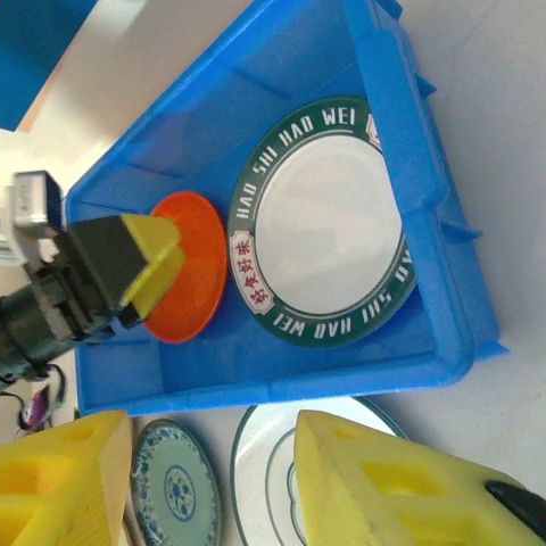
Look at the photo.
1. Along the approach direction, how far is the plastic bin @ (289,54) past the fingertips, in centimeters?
27.7
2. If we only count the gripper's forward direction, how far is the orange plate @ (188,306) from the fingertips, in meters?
0.309
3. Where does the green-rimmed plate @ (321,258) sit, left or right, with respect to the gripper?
right
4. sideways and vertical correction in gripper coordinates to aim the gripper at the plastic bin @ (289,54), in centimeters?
5.3 right and 6.9 up
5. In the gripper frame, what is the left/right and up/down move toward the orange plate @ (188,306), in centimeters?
2.3 left and 15.5 down
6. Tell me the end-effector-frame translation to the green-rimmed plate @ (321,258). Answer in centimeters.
8.1 right, 6.7 down and 23.3 forward
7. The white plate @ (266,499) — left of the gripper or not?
no
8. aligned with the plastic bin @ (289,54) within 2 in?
no
